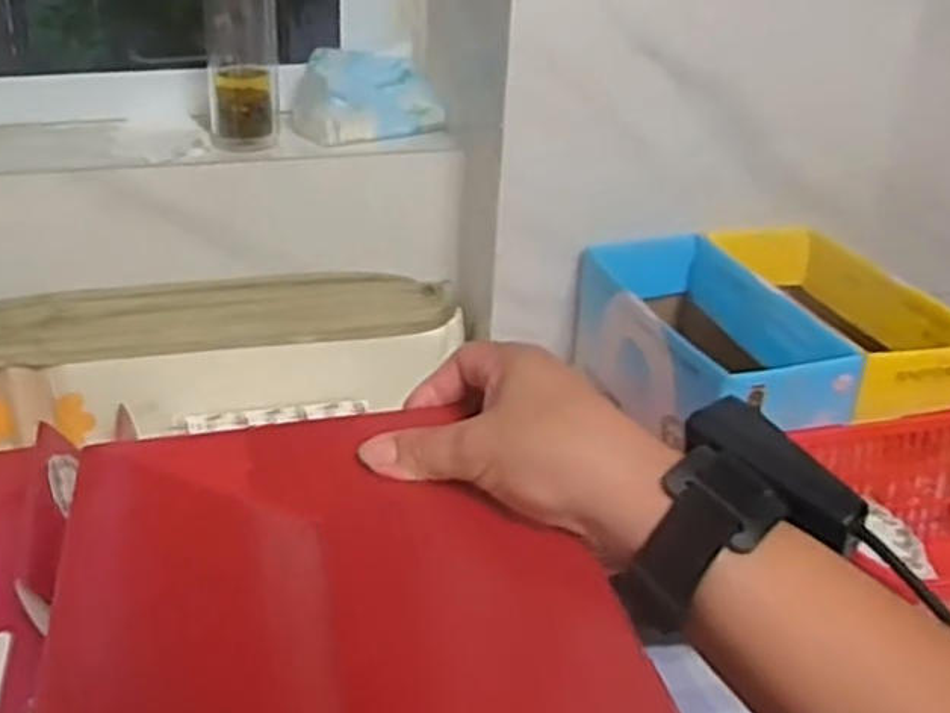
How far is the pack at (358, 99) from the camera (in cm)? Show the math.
Endpoints: (291, 109), (443, 109)
True size ≈ 14.8 cm
Size in pixels = 443 - 291 = 152 px
Focal length ≈ 930 px
Distance = focal length · true size / size in pixels = 930 · 14.8 / 152 = 90.6 cm
